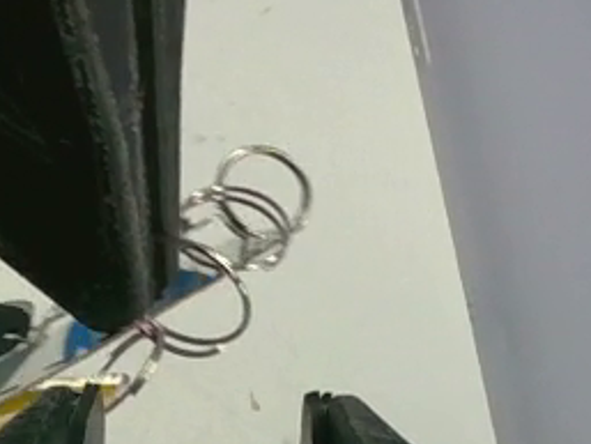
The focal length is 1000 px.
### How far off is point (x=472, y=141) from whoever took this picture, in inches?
Looks like 33.7 in.

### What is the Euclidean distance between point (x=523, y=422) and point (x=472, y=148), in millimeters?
Roughly 230 mm.

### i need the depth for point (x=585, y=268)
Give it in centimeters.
Estimated at 79.5 cm.

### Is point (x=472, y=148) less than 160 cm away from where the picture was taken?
yep

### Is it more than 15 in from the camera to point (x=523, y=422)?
yep

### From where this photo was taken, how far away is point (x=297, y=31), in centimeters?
Estimated at 71.3 cm.

